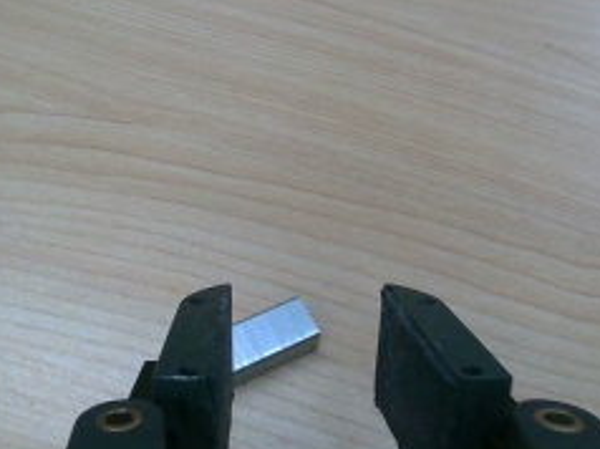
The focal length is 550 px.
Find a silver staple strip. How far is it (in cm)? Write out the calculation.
Location: (276, 336)
Edges: (257, 313), (280, 363)
Apparent size = √((280 - 257)² + (363 - 313)²) = 55 px
True size ≈ 1.4 cm
Depth = focal length × true size / apparent size = 550 × 1.4 / 55 = 14.0 cm
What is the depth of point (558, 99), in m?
0.197
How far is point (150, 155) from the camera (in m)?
0.184
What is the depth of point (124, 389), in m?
0.145
